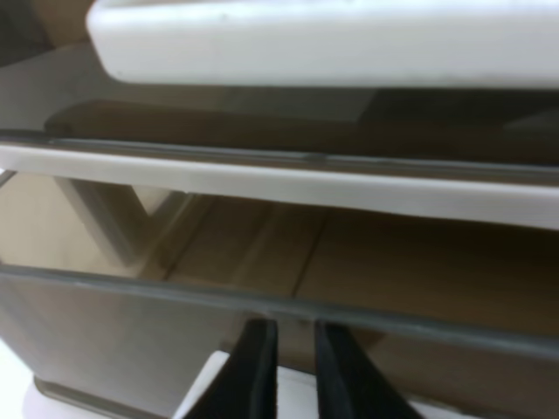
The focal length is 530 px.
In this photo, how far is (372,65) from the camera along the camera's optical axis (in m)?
0.078

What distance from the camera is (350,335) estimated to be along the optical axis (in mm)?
105

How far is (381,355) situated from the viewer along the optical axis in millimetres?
121

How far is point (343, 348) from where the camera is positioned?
99 millimetres

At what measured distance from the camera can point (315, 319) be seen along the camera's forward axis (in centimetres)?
11.6

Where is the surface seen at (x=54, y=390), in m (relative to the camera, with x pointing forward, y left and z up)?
(0.229, 0.096, -0.077)

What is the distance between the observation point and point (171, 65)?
9.1 centimetres

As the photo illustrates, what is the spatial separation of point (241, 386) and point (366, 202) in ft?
0.185

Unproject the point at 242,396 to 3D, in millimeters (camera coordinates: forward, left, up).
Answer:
(85, 6, -29)

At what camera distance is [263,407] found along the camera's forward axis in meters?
0.089

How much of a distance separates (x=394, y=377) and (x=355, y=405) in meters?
0.049

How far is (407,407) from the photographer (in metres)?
0.081
